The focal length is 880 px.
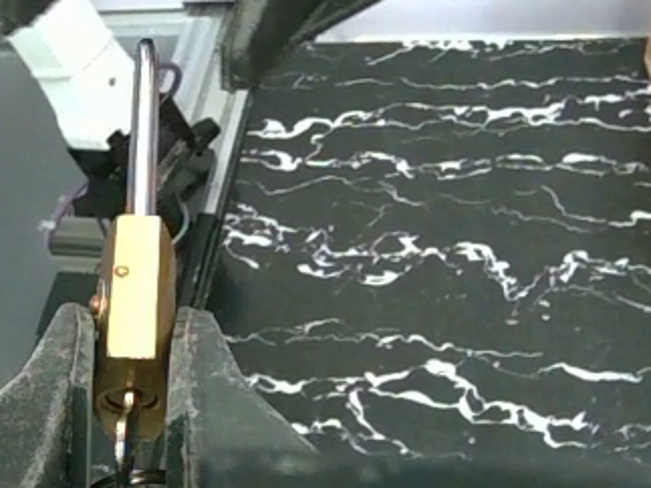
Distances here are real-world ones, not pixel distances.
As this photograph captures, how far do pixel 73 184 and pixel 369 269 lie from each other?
0.29m

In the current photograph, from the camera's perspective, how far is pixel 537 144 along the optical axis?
0.76 meters

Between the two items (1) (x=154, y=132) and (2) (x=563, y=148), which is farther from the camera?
(2) (x=563, y=148)

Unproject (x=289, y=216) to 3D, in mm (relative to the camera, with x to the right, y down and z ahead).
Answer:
(-33, -23, 739)

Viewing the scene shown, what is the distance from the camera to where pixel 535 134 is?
30.21 inches

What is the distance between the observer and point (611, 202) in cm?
71.6

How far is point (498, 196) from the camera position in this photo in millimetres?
731

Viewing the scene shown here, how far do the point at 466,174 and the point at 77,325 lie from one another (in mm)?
644

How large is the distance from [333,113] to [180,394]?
715 mm

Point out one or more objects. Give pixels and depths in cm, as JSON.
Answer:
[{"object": "brass padlock", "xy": [134, 309], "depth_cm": 12.8}]

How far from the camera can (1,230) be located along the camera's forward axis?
30.18 inches

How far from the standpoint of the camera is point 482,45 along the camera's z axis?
2.764 feet

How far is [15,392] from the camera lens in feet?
0.32

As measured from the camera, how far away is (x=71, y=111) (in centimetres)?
59.4

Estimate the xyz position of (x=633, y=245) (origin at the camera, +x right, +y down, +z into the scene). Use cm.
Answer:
(22.4, 0.0, 69.0)

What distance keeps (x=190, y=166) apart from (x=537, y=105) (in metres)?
0.30

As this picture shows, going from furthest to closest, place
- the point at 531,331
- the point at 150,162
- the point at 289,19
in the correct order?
the point at 531,331, the point at 289,19, the point at 150,162

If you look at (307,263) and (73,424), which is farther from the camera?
(307,263)
